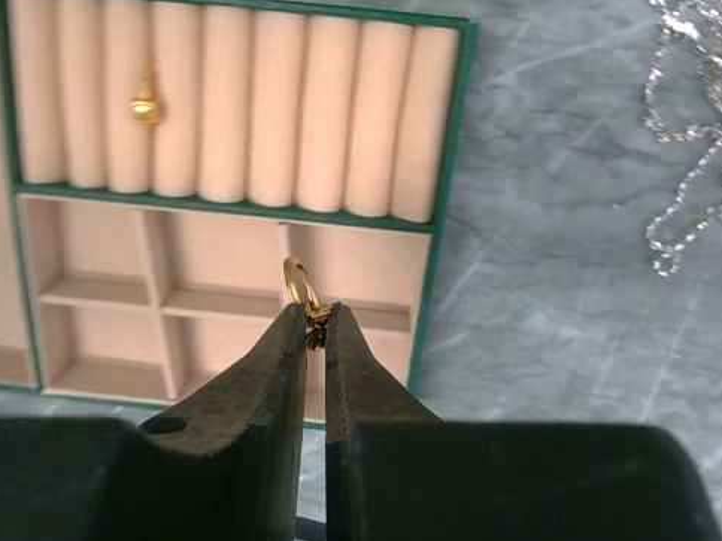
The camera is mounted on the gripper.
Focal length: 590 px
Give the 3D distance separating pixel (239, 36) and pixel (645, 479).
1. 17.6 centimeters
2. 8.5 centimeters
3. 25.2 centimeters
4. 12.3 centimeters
1
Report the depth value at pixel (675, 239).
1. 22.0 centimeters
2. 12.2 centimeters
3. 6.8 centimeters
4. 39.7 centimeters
1
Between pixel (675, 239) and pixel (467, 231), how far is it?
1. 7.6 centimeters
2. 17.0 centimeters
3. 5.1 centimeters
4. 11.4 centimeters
1
